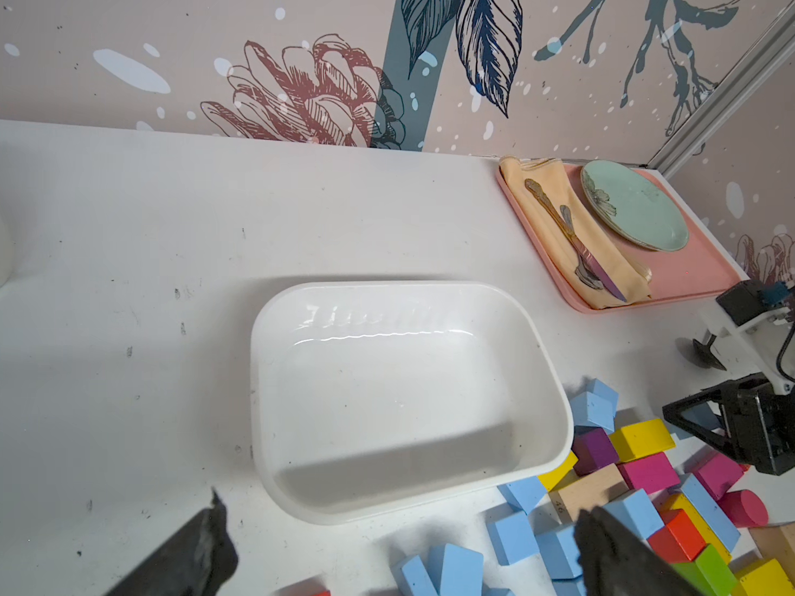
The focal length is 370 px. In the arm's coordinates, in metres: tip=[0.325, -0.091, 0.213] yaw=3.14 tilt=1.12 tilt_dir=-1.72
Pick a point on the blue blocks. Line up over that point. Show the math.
Blue blocks: at (456, 571)
Going straight down, the gripper lands at: (317, 572)
Error right in the picture ≈ 0.090 m
Error up in the picture ≈ 0.000 m
Picture right, in the arm's axes = (cos(yaw), sin(yaw)) = (cos(3.14), sin(3.14)) = (-1.000, 0.002)
Picture up, in the arm's axes = (-sin(yaw), cos(yaw)) = (-0.002, -1.000)
Move = error right * picture right + error up * picture up = 0.090 * (-1.000, 0.002) + 0.000 * (-0.002, -1.000) = (-0.090, 0.000) m
Goal = tip + move = (0.325, -0.091) + (-0.090, 0.000) = (0.235, -0.091) m
Distance to move = sqrt((-0.090)^2 + 0.000^2) = 0.090 m
Already lined up (within 0.02 m)? 0.090 >= 0.02, so no
